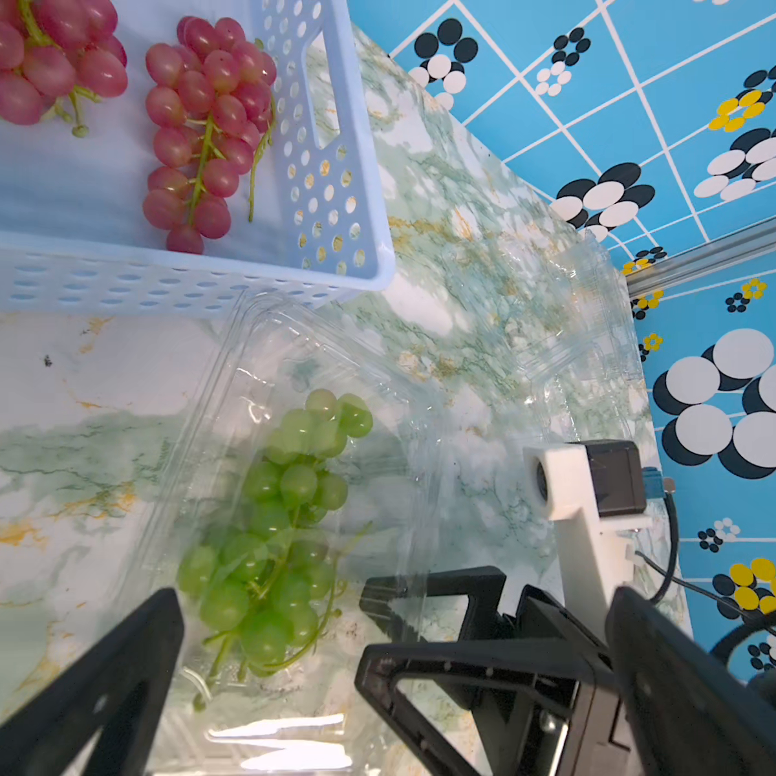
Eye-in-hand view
| hand move to the pale blue perforated basket at (337, 168) | Left: 1 inch, up: 3 inches, forward: 8 inches |
